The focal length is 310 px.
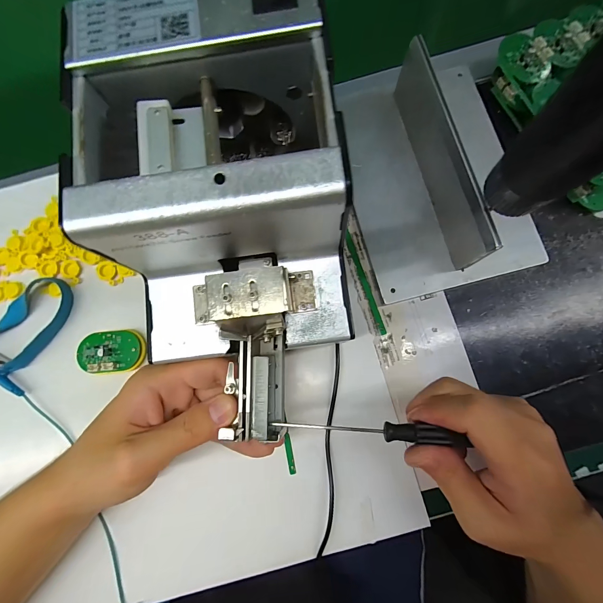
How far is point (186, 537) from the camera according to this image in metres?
0.249

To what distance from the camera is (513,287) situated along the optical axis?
0.855ft

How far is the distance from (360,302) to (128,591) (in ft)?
0.944

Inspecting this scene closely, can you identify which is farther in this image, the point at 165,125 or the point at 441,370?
the point at 441,370

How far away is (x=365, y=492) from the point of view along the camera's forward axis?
0.239 metres

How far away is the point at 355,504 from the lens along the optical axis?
23.5 centimetres

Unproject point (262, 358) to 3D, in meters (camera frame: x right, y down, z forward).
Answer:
(-0.025, 0.036, 0.191)

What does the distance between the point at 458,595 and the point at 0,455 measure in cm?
59.6

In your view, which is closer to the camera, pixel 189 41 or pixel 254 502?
pixel 189 41

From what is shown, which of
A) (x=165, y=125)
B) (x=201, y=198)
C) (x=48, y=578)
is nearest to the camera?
(x=201, y=198)

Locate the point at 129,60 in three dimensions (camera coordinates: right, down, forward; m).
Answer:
(-0.081, -0.113, 0.144)

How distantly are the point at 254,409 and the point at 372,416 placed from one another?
0.110 meters

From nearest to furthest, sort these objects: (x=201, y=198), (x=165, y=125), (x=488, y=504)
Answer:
(x=201, y=198)
(x=165, y=125)
(x=488, y=504)

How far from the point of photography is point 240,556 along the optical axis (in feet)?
0.807

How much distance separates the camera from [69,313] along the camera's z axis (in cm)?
27.8

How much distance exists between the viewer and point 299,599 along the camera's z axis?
0.329m

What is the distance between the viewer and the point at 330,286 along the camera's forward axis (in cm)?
18.9

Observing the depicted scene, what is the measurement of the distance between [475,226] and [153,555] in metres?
0.349

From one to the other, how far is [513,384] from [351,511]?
16.2cm

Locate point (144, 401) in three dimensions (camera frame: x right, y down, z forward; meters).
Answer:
(-0.098, 0.062, 0.191)

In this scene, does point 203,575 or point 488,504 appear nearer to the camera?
point 488,504

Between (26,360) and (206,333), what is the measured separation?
0.194m

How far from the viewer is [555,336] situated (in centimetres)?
25.0
